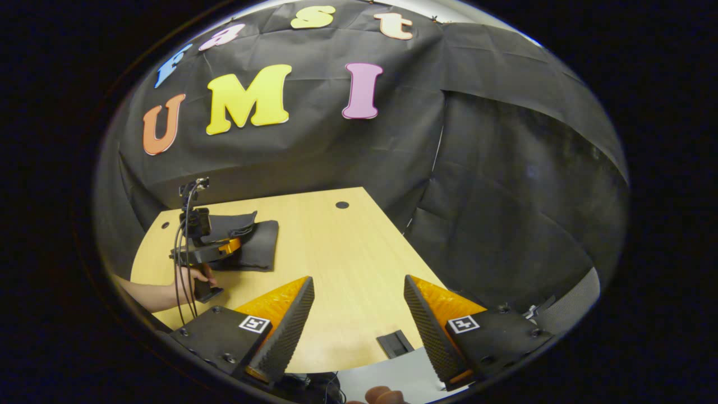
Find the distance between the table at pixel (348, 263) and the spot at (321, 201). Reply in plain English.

Straight line: 365mm.

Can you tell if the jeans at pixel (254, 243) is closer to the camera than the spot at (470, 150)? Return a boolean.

True

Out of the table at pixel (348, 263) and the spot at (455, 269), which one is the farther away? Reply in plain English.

The spot at (455, 269), it's more distant.

